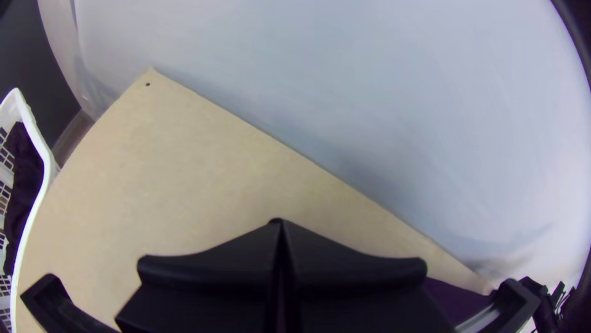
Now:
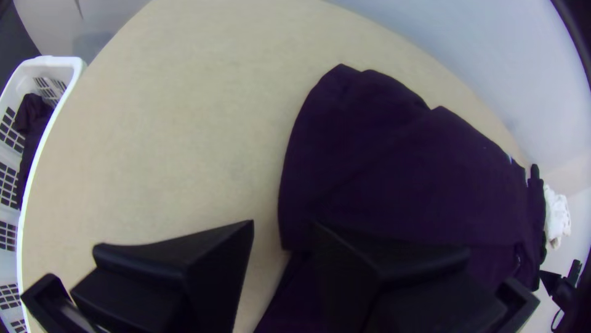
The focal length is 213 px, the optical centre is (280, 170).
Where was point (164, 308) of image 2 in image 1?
on the gripper
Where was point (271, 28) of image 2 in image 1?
[203, 208]
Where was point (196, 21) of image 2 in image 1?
[137, 174]
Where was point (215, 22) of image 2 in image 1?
[152, 184]
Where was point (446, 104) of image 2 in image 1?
hidden
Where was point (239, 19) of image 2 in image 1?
[176, 185]
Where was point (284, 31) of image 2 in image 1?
[215, 215]
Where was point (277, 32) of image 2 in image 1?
[206, 217]
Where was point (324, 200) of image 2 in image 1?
out of view
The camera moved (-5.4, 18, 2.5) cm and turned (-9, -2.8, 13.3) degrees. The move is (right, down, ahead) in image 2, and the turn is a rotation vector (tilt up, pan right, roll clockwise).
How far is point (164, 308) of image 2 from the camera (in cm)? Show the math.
In image 1: it moves with the camera, so can't triangulate
Depth ≈ 3.3 cm
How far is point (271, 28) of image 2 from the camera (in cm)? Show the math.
In image 1: (203, 208)
Lens distortion: too large to triangulate
Depth ≈ 19.7 cm
